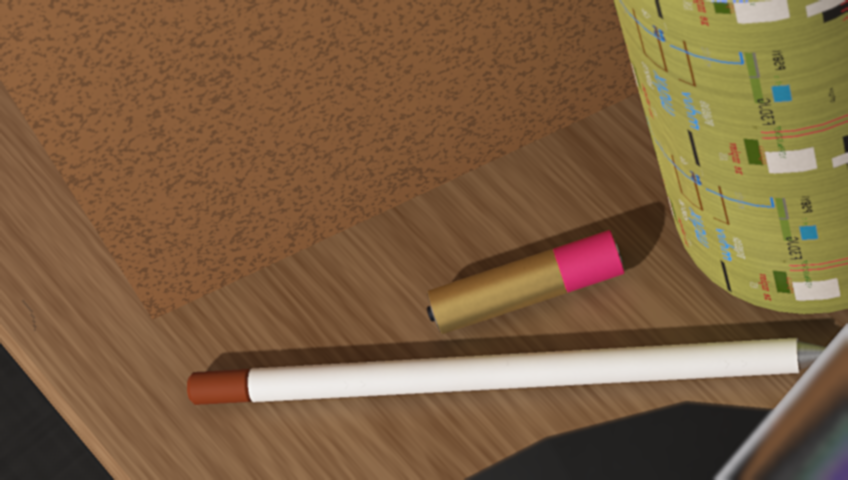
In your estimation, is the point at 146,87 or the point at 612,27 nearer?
the point at 146,87

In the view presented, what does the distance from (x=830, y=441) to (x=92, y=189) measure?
1.029 ft

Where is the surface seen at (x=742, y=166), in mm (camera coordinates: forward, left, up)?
(570, -64, 15)

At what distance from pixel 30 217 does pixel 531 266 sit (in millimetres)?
129

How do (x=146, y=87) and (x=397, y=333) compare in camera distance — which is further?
(x=397, y=333)

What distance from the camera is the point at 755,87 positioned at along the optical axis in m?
0.542

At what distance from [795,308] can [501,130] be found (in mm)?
83

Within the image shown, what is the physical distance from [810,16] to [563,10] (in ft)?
0.374

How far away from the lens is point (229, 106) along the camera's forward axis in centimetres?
60.9

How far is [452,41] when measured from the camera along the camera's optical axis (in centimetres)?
62.1

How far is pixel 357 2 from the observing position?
0.598m

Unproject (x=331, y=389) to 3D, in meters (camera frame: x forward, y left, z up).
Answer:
(0.637, 0.021, -0.034)

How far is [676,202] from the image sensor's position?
613mm

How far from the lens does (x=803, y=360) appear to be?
616 millimetres

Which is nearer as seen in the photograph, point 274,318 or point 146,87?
point 146,87

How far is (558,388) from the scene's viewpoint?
2.073 feet

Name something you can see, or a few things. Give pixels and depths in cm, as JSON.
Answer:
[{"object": "battery", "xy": [525, 282], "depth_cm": 63.5}]

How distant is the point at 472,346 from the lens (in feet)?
2.105
